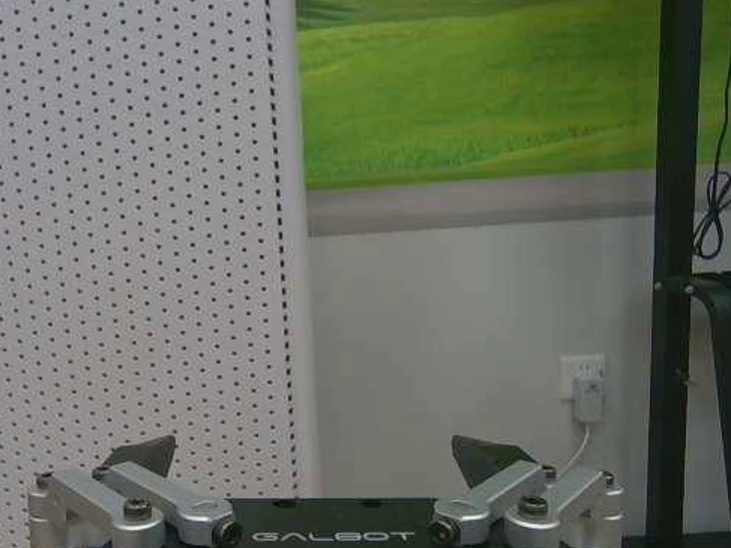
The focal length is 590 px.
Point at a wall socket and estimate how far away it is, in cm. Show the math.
Location: (590, 364)
Edge pixels: (561, 377), (604, 375)
Size in pixels = sqrt((604 - 561)^2 + (377 - 375)^2) = 43 px
Actual size: about 7.9 cm
Distance = focal length * actual size / size in pixels = 590 * 7.9 / 43 = 108.4 cm
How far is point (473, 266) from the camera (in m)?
1.102
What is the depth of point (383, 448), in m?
1.159
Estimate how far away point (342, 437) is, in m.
1.159
